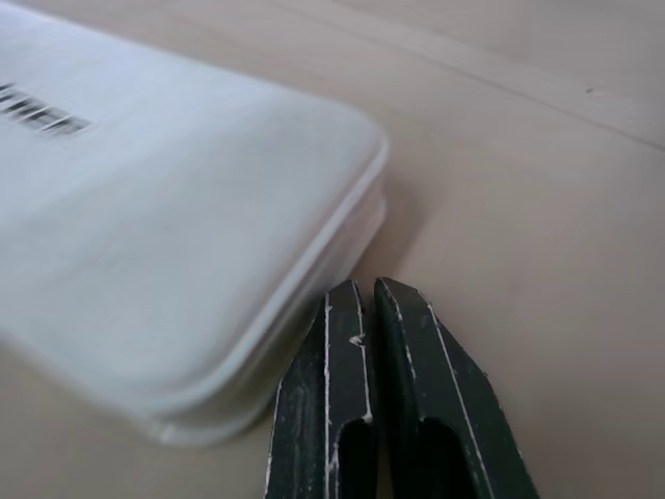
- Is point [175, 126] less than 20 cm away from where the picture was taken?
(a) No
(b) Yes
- b
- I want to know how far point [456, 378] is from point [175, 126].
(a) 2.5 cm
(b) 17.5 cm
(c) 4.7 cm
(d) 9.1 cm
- d
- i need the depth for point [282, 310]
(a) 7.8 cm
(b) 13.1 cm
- a
